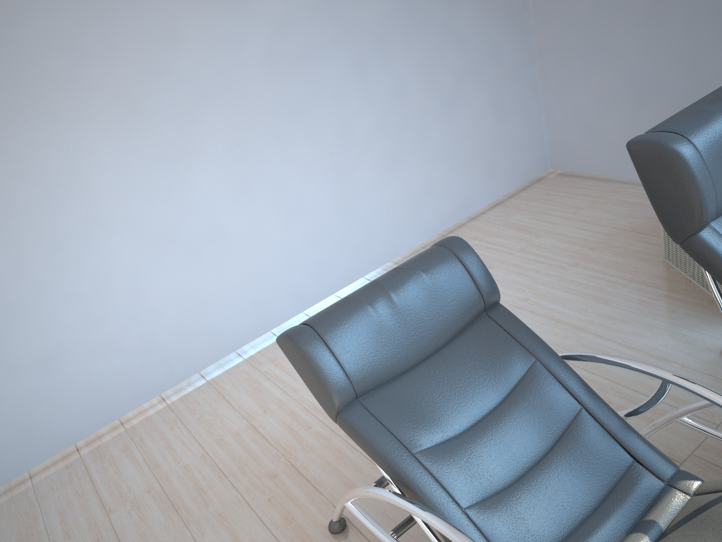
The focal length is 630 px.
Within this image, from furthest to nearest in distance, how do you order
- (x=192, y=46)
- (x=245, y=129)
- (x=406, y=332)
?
(x=245, y=129) → (x=192, y=46) → (x=406, y=332)

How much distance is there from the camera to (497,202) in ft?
15.5

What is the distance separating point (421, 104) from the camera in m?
4.11

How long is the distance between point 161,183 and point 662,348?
102 inches

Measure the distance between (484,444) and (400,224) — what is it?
8.32 ft

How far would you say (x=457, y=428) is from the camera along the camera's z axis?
188cm

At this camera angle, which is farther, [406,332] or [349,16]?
[349,16]

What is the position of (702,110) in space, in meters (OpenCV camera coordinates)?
(0.99, -0.46, 1.81)

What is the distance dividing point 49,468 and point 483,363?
2.48m

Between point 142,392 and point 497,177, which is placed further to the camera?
point 497,177

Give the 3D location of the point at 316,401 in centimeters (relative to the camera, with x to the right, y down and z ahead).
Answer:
(-23, 66, 317)

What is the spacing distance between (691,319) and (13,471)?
343 centimetres

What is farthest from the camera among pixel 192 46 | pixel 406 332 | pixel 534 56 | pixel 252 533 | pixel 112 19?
pixel 534 56

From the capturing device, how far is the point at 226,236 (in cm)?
354

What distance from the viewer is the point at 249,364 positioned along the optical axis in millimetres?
3649

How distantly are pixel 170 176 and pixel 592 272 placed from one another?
2393 millimetres

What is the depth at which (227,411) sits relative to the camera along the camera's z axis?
130 inches

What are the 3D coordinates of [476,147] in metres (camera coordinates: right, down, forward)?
(0.83, -0.88, 4.49)

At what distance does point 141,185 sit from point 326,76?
4.09 feet

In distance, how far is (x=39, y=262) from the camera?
9.91ft

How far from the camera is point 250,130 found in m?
3.48

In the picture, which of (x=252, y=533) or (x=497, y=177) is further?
(x=497, y=177)

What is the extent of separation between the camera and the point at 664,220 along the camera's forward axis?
180cm
